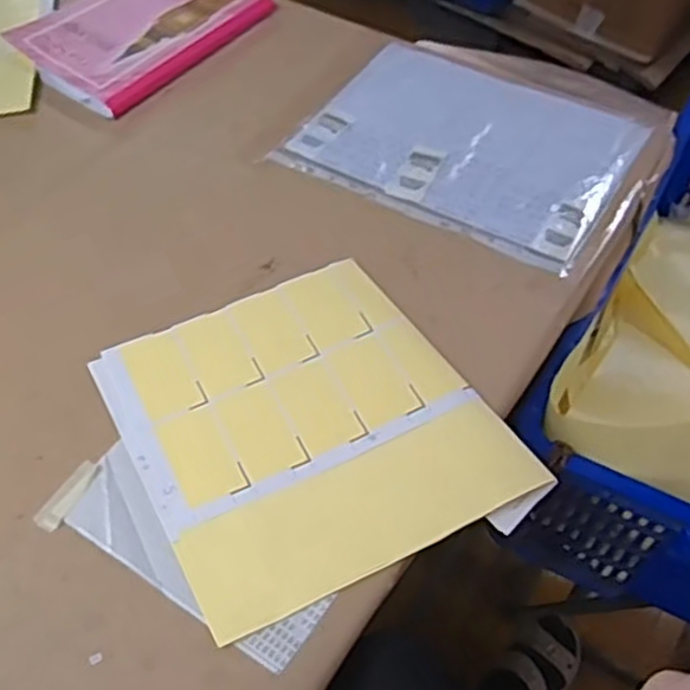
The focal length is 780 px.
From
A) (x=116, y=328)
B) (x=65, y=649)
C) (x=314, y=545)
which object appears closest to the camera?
(x=65, y=649)

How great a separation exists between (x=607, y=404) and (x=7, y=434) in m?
0.600

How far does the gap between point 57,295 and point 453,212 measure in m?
0.357

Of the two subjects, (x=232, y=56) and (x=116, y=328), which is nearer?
(x=116, y=328)

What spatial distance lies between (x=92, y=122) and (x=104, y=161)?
0.063 metres

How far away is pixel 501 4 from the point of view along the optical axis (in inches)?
80.40

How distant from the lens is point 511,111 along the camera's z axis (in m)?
0.833

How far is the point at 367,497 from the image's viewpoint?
21.63 inches

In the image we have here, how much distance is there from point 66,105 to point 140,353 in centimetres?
32.4

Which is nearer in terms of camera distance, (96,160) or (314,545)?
(314,545)

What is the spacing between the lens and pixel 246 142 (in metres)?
0.787

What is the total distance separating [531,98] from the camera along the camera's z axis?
33.50 inches

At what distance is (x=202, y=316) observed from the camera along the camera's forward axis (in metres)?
0.649

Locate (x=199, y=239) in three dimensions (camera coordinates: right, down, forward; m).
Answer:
(-0.130, -0.090, 0.709)

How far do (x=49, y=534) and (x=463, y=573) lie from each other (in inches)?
32.07

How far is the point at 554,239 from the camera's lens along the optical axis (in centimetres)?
71.0

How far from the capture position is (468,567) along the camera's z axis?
120.9 centimetres

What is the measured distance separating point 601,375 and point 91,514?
1.925 feet

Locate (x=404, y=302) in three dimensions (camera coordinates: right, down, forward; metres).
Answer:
(0.048, -0.033, 0.662)

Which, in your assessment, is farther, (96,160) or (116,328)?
(96,160)

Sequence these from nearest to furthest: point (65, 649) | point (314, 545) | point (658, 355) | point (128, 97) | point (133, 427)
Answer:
point (65, 649), point (314, 545), point (133, 427), point (128, 97), point (658, 355)

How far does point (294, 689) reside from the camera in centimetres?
46.6

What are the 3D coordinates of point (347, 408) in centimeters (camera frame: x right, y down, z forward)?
(0.1, 5.0, 59.3)
